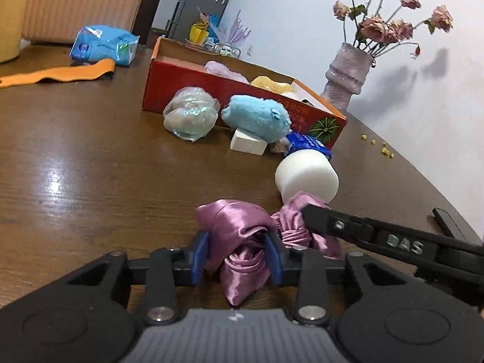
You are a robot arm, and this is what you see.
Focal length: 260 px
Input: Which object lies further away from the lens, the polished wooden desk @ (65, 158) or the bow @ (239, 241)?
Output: the polished wooden desk
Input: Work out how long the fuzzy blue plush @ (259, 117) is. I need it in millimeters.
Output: 85 millimeters
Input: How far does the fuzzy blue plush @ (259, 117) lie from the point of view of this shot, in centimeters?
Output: 29.8 centimeters
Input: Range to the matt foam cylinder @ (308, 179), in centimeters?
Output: 23.2 centimeters
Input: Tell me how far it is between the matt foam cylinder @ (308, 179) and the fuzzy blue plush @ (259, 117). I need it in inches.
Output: 4.1 inches
